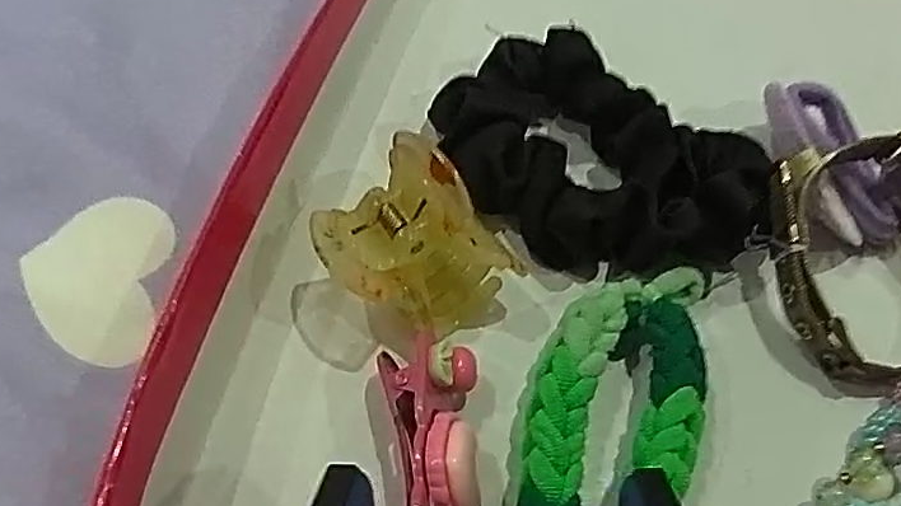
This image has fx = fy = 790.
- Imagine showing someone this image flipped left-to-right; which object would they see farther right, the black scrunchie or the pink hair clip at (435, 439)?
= the pink hair clip
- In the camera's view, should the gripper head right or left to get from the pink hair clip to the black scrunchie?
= right
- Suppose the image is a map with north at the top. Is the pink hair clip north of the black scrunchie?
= no
